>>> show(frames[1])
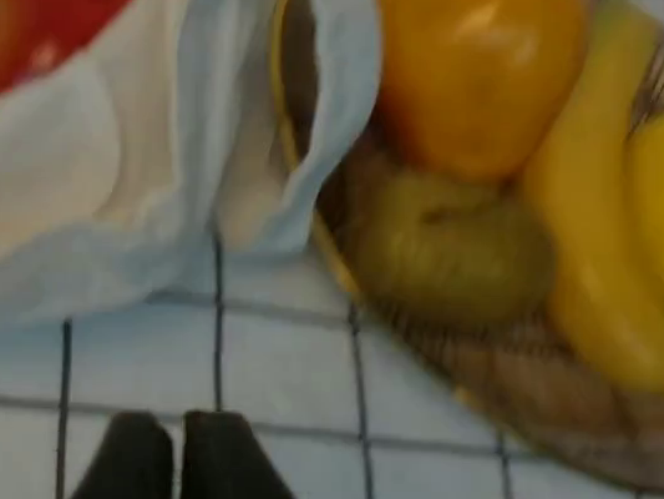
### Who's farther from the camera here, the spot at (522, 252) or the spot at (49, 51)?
the spot at (522, 252)

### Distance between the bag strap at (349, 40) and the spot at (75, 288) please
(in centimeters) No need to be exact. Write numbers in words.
eight centimetres

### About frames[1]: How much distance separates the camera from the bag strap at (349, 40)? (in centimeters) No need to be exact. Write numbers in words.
twenty-six centimetres

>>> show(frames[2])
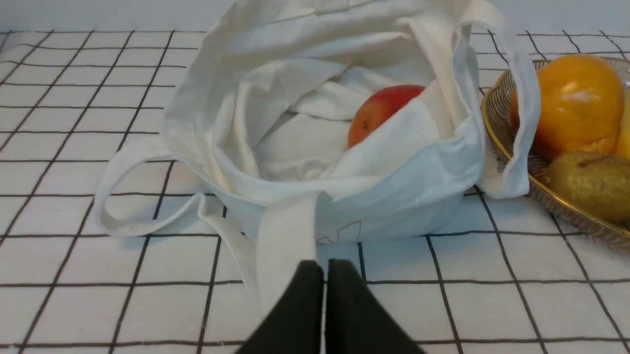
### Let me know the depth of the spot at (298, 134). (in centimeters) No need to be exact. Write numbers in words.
thirty-seven centimetres

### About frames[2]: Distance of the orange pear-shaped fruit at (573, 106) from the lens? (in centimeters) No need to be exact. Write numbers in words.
thirty-three centimetres

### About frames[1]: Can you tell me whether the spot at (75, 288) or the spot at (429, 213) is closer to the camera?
the spot at (75, 288)

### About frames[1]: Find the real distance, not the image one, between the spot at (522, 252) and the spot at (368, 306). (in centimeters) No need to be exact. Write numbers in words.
five centimetres

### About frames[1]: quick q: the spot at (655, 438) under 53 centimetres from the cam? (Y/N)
Y

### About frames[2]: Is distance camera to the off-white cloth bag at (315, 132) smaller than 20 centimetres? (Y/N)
N

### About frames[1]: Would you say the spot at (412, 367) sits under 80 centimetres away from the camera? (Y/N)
Y

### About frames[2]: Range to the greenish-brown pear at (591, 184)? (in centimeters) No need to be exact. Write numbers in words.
twenty-nine centimetres

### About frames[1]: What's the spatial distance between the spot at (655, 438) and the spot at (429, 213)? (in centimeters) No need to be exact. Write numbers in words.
twelve centimetres

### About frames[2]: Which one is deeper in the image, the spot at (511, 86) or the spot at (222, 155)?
the spot at (511, 86)

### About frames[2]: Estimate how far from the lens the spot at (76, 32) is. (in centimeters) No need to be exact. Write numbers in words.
fifty-one centimetres

